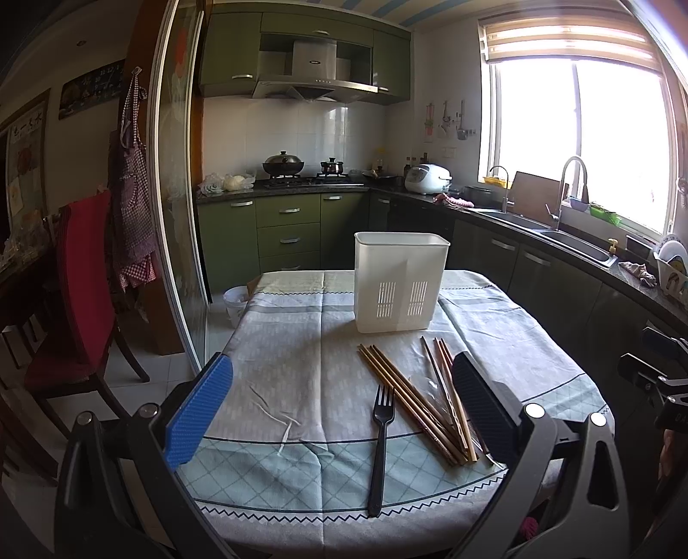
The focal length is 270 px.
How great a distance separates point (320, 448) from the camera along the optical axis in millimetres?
243

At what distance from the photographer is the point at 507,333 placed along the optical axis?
431mm

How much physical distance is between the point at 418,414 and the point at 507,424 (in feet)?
0.831

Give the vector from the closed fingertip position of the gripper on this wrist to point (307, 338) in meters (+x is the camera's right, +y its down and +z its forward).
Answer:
(-0.056, 0.057, 0.292)

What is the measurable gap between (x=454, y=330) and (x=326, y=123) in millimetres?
2271

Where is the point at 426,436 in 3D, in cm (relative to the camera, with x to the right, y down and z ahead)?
(9.7, 17.7, 25.6)

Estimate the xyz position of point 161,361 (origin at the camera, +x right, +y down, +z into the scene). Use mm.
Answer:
(-1044, 463, 1226)

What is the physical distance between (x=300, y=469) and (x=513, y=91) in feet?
7.200

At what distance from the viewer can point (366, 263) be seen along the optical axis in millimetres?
379

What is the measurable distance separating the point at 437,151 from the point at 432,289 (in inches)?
75.79

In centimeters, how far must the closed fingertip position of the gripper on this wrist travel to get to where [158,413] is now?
9.0

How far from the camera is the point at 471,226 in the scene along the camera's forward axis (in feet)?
3.724

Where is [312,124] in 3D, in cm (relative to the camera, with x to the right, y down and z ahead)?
(-25.9, -140.1, 205.0)

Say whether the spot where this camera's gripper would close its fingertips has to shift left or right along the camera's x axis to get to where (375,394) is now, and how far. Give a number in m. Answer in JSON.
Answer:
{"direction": "right", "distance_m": 0.043}

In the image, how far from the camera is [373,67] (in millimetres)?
1649

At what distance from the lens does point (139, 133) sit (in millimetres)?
745

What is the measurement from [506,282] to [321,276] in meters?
0.854

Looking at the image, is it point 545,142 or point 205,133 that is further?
point 205,133

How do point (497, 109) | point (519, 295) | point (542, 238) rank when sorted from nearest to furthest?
point (542, 238), point (519, 295), point (497, 109)

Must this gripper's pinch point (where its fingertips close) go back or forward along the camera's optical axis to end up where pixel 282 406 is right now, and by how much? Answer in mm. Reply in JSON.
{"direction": "forward", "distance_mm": 164}

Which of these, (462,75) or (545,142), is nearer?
(545,142)

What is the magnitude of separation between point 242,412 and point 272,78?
6.407ft

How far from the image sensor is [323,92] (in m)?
1.701

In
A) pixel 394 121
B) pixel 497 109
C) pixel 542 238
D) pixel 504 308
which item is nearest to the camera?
pixel 504 308

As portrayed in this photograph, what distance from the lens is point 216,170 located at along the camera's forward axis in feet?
6.203

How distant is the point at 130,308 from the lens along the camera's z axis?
1.578 meters

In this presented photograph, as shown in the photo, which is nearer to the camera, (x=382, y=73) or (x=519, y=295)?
(x=519, y=295)
